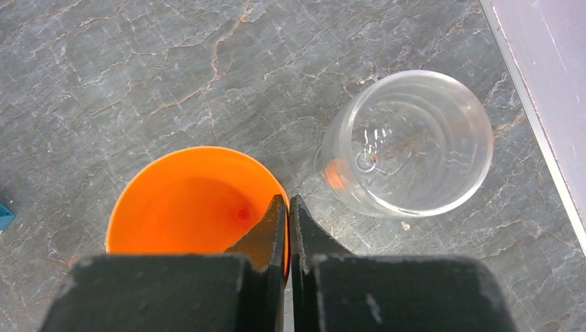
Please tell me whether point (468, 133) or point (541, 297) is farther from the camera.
Point (541, 297)
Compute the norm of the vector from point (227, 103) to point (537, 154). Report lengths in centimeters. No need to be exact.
About 31 cm
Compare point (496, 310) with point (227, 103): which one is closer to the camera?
Point (496, 310)
